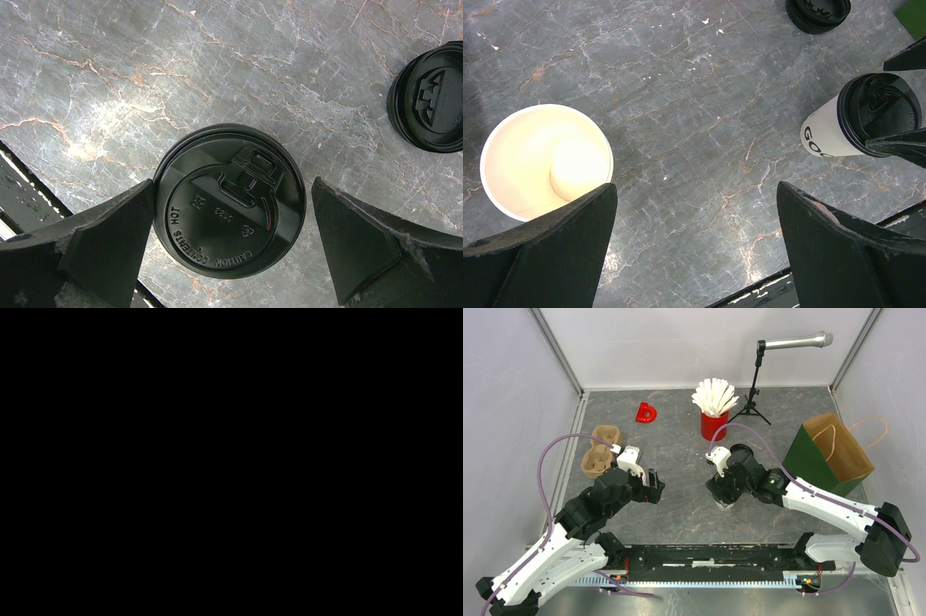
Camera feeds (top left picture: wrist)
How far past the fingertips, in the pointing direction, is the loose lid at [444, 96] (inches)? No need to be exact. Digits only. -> 4
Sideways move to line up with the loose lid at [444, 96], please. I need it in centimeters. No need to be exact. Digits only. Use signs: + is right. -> +19
